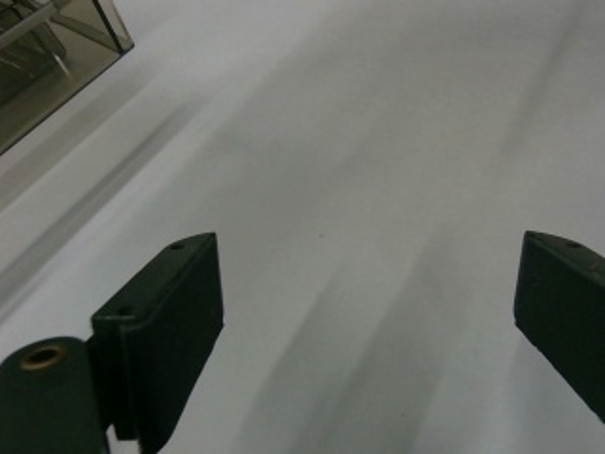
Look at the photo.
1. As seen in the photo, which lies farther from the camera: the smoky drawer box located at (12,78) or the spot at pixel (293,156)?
the smoky drawer box located at (12,78)
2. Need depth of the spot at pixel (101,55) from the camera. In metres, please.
0.167 m
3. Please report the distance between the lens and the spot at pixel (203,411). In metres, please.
0.128 m
